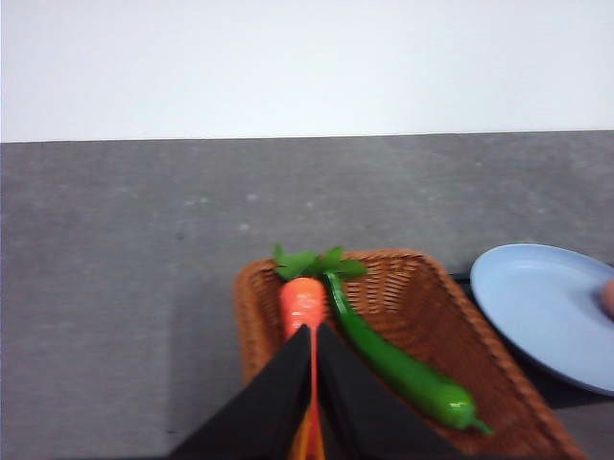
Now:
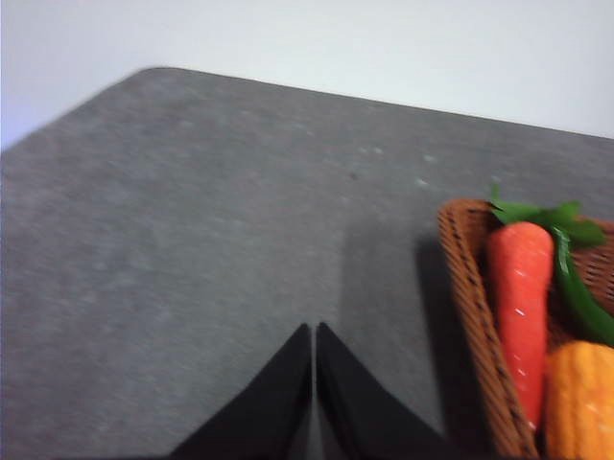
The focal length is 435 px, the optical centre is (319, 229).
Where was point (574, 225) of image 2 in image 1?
[342, 265]
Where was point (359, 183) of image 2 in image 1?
[185, 243]
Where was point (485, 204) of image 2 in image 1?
[273, 263]
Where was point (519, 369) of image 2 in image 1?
hidden
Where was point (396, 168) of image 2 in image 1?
[221, 216]
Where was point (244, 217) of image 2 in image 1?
[71, 315]
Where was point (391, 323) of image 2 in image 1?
[215, 385]
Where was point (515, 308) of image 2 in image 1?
hidden
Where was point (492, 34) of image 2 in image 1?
[288, 66]
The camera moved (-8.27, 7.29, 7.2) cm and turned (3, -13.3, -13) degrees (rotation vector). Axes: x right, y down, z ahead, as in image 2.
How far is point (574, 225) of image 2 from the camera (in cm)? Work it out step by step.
Same point in image 1: (342, 265)
Lens distortion: small
Without the rotation = (342, 265) rotated by (-3, 13.3, 13) degrees = (434, 306)
Shift in x = 434 - 574 = -140 px
Pixels from centre = 434 - 319 = 115 px
Depth = (focal length * move right - pixels from centre * move ahead) / shift = (435 * (-8.27) - 115 * 7.2) / (-140) = (-3597.45 - 828) / (-140) = -4425.45 / (-140) = 31.6 cm
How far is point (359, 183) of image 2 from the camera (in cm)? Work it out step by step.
Same point in image 1: (185, 243)
Lens distortion: small
Without the rotation = (185, 243) rotated by (-3, 13.3, 13) degrees = (287, 247)
Shift in x = 287 - 359 = -72 px
Pixels from centre = 287 - 319 = -32 px
Depth = (focal length * move right - pixels from centre * move ahead) / shift = (435 * (-8.27) - (-32) * 7.2) / (-72) = (-3597.45 - (-230.4)) / (-72) = -3367.05 / (-72) = 46.8 cm
